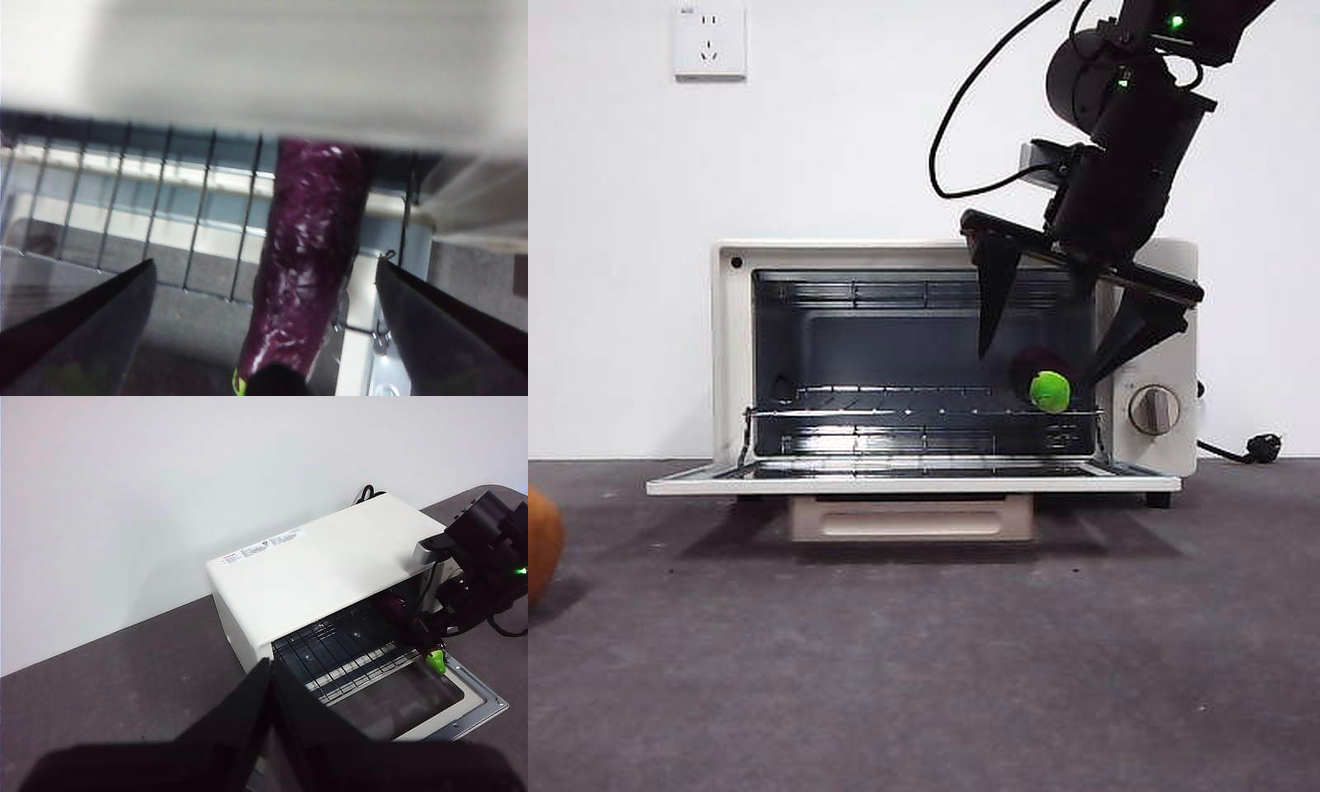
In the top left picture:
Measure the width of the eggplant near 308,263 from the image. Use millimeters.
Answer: 31 millimeters.
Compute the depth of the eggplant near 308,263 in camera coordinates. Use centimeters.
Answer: 12.6 centimeters.
